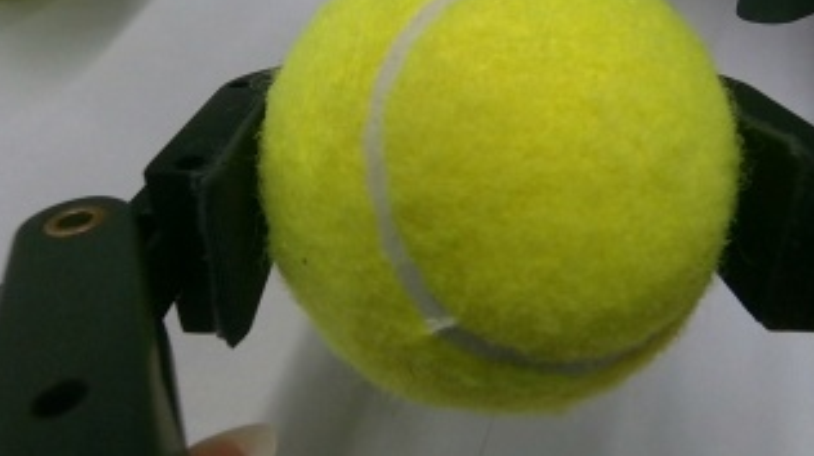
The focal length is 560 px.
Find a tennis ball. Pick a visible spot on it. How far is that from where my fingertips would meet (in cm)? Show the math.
Where the fingertips would meet: pixel (467, 130), depth ≈ 10.8 cm
Tennis ball: pixel (498, 163), depth ≈ 6.5 cm
Ahead = object depth - fingertip depth = 6.5 - 10.8 = -4.3 cm
Right of the fingertips ≈ 0.2 cm
Down from the fingertips ≈ 0.6 cm
Total distance = √(ahead² + right² + down²) = √((-4.3)² + 0.2² + 0.6²) = 4.3 cm
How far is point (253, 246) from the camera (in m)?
0.087
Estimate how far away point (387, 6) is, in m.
0.073
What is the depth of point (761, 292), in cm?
8.5
